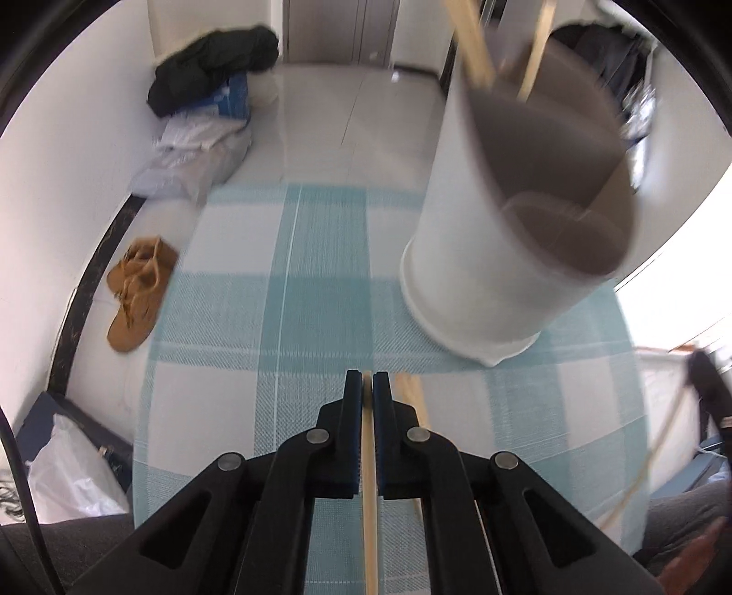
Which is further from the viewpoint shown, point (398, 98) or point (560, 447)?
point (398, 98)

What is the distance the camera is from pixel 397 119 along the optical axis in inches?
45.07

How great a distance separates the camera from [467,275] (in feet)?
0.440

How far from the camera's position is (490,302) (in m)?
0.138

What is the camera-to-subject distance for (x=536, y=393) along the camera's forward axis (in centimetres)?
17.0

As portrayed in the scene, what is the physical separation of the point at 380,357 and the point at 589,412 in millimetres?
181

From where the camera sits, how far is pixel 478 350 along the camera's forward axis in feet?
0.556

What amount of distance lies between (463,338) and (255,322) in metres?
0.133

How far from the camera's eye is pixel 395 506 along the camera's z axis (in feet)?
0.416

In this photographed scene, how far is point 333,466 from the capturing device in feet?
0.208

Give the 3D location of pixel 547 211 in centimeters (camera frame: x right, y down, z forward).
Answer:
(7.9, -4.4, 9.8)

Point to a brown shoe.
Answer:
(140,293)

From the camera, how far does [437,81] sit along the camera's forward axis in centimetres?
157.9

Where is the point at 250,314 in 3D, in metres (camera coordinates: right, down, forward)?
(-0.075, 0.002, 0.174)

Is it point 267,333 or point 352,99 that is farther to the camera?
point 352,99

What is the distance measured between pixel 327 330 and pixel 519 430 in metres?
0.145

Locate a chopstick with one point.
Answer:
(369, 504)

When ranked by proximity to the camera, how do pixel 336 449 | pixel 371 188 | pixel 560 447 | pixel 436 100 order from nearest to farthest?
1. pixel 336 449
2. pixel 560 447
3. pixel 371 188
4. pixel 436 100

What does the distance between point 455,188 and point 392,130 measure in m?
1.234
